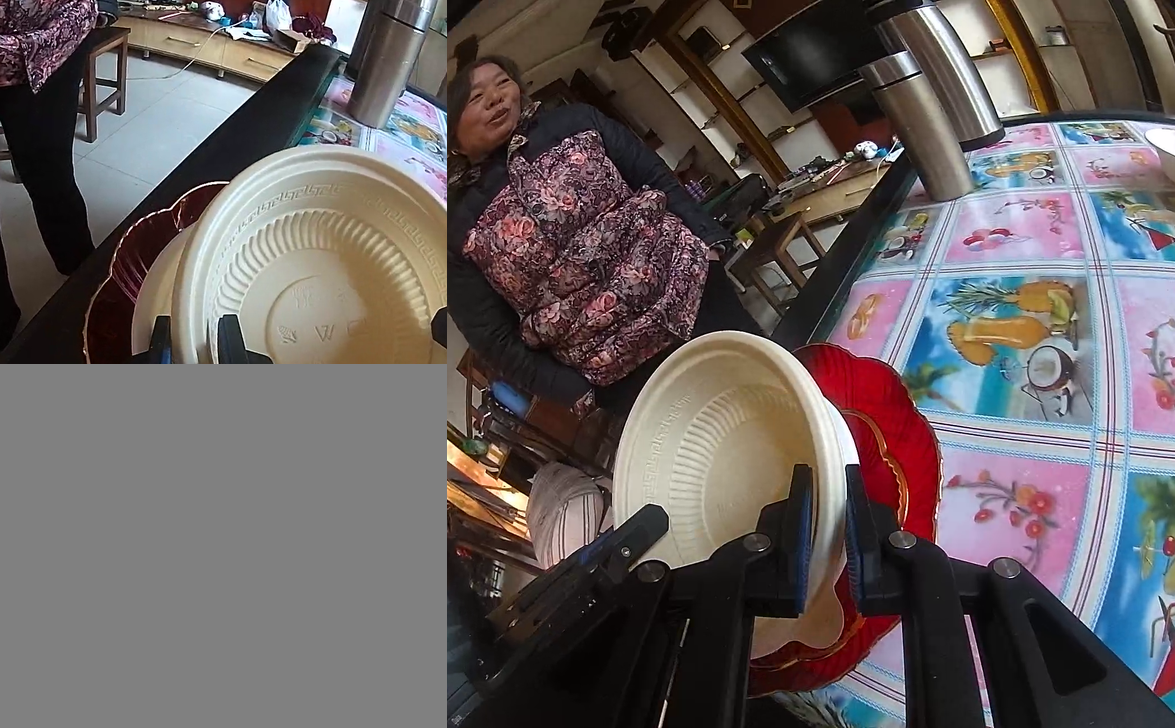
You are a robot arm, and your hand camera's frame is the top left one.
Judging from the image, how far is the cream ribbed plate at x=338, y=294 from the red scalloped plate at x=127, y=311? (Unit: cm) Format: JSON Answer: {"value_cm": 9.6}
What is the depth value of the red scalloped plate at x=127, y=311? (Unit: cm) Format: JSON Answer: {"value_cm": 13.5}
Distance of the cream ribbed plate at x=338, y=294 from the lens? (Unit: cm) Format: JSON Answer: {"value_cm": 15.2}
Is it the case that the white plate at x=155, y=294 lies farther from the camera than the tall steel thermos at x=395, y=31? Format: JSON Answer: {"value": false}
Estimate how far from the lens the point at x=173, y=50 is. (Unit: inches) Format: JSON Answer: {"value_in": 91.7}
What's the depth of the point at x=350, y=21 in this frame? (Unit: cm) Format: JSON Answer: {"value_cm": 219.5}
